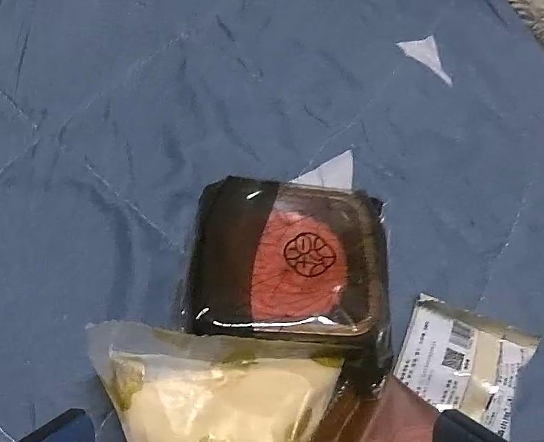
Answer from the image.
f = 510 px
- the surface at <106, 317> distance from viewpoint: 18 centimeters
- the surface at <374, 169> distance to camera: 25 centimeters
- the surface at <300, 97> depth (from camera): 26 centimeters
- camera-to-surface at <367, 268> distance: 19 centimeters
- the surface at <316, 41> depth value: 29 centimeters
